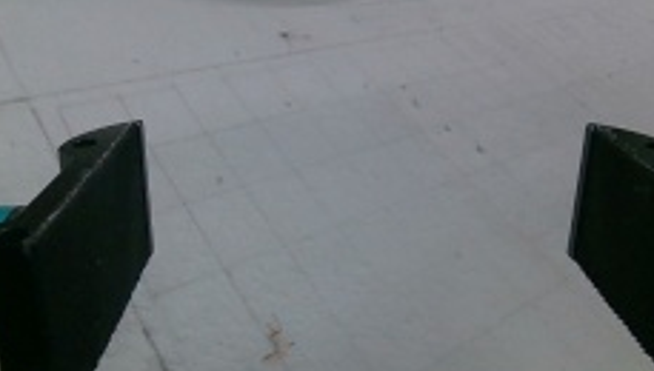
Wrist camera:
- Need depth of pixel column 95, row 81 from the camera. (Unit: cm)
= 19.9
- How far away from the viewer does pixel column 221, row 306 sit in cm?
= 15.8
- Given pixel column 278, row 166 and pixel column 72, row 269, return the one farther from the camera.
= pixel column 278, row 166
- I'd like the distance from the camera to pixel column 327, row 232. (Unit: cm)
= 18.6
